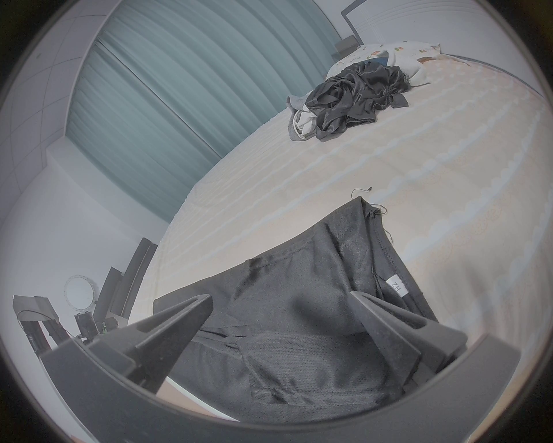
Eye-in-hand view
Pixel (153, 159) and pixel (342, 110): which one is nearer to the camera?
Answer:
Pixel (342, 110) is the nearer one.
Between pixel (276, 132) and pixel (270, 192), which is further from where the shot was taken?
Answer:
I think pixel (276, 132).
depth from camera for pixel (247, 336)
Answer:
Close to 5.9 inches.
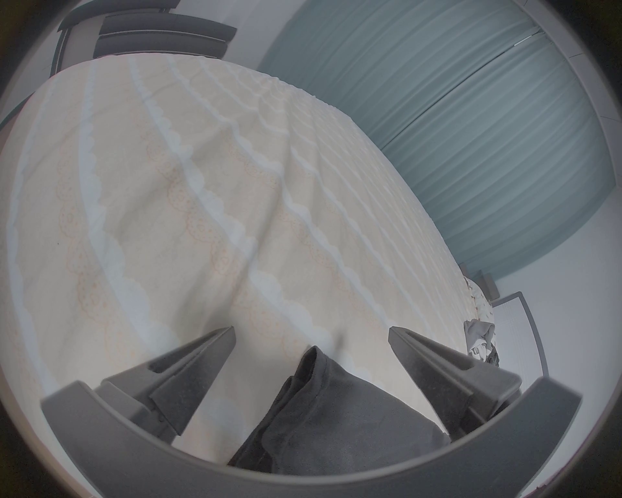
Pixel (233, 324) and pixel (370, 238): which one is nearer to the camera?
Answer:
Pixel (233, 324) is the nearer one.
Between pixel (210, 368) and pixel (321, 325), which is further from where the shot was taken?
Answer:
I think pixel (321, 325).
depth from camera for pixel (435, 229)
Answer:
Close to 37.5 inches.
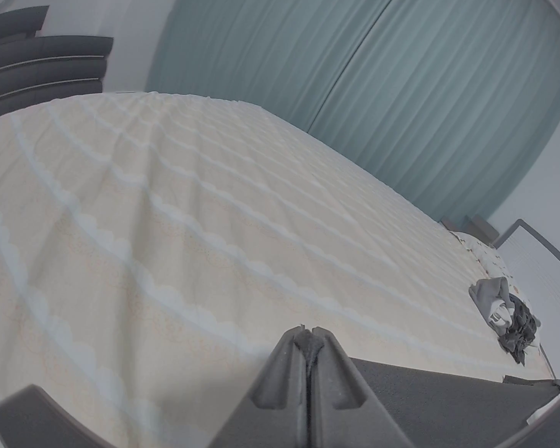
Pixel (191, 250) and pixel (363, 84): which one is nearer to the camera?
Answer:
Pixel (191, 250) is the nearer one.
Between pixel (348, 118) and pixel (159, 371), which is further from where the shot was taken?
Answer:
I think pixel (348, 118).
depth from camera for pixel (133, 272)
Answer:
Close to 5.5 inches.
